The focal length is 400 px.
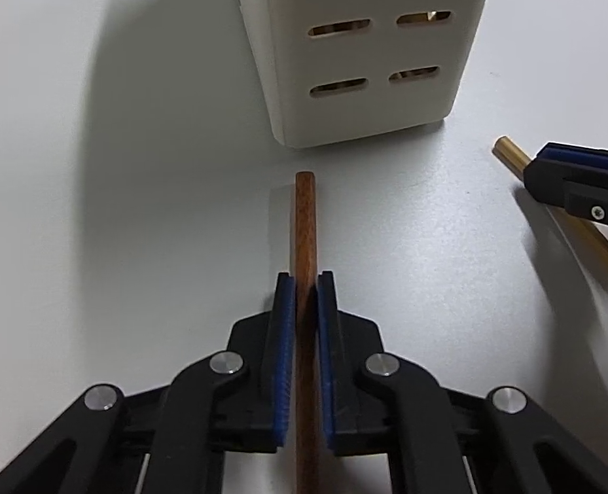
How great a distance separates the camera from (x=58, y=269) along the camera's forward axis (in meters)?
0.149

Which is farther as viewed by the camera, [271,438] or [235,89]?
[235,89]

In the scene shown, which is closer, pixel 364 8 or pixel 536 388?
pixel 364 8

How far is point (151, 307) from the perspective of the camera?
143 mm

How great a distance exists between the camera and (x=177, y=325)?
140 mm

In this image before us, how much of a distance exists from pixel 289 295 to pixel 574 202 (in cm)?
9.9

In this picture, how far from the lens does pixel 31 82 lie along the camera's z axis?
0.652 feet

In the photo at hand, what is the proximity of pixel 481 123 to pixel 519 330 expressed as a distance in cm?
9.8

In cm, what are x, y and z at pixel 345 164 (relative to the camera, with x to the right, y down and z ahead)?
(1.7, -3.4, 16.4)

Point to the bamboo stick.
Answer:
(510,153)

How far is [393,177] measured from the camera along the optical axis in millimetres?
161

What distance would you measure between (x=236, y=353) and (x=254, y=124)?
0.390 ft

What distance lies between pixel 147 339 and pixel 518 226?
5.99 inches

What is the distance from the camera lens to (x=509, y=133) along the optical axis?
170mm

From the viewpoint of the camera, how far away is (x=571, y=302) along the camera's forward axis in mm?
136

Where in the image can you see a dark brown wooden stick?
[305,224]

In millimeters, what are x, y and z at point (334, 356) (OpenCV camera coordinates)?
(6, 23, 82)

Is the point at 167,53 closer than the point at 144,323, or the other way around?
the point at 144,323

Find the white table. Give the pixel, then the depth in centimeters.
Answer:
(22, 145), 17.8 centimeters

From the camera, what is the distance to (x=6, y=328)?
0.454ft
